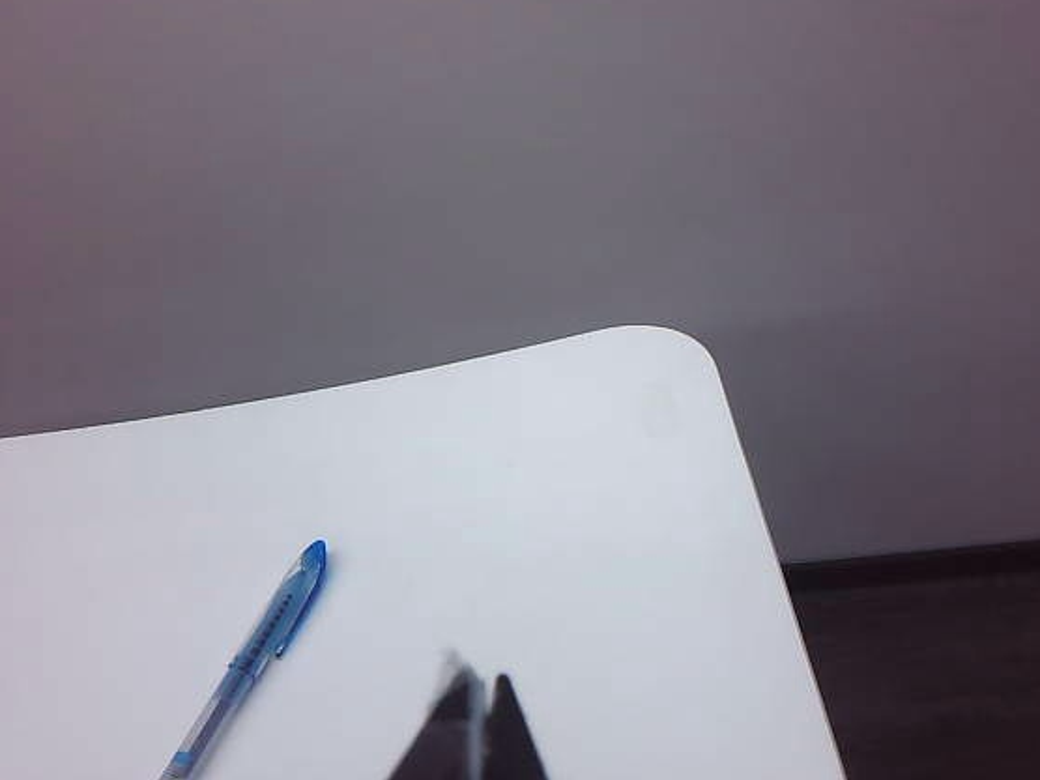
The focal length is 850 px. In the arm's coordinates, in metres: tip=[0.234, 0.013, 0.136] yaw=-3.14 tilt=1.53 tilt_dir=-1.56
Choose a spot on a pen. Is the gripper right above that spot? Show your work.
Pen: pixel (244, 670)
Where the gripper would land: below the picture
Error right in the picture ≈ -0.150 m
Error up in the picture ≈ 0.152 m
Picture right, in the arm's axes = (cos(yaw), sin(yaw)) = (cos(-3.14), sin(-3.14)) = (-1.000, -0.002)
Picture up, in the arm's axes = (-sin(yaw), cos(yaw)) = (0.002, -1.000)
Move = error right × picture right + error up × picture up = -0.150 × (-1.000, -0.002) + 0.152 × (0.002, -1.000) = (0.150, -0.152) m
Target = tip + move = (0.234, 0.013) + (0.150, -0.152) = (0.384, -0.139) m
Distance to move = √(0.150² + (-0.152)²) = 0.214 m
Lined up (within 0.02 m)? 0.214 ≥ 0.02, so no
